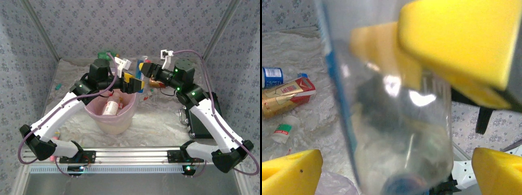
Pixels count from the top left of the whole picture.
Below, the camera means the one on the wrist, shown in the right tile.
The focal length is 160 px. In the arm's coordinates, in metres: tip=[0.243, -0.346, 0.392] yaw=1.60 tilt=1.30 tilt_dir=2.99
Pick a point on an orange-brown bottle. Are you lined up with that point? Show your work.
Orange-brown bottle: at (286, 95)
Going straight down, the gripper lands at: (396, 157)
Error right in the picture: about -0.138 m
Error up in the picture: about 0.246 m
Picture right, in the arm's axes = (cos(yaw), sin(yaw)) = (cos(1.60), sin(1.60)) = (-0.029, 1.000)
Picture up, in the arm's axes = (-sin(yaw), cos(yaw)) = (-1.000, -0.029)
Move = error right * picture right + error up * picture up = -0.138 * (-0.029, 1.000) + 0.246 * (-1.000, -0.029) = (-0.242, -0.145) m
Target = tip + move = (0.243, -0.346) + (-0.242, -0.145) = (0.001, -0.491) m
Distance to move = sqrt((-0.242)^2 + (-0.145)^2) = 0.282 m
Lined up (within 0.02 m)? 0.282 >= 0.02, so no
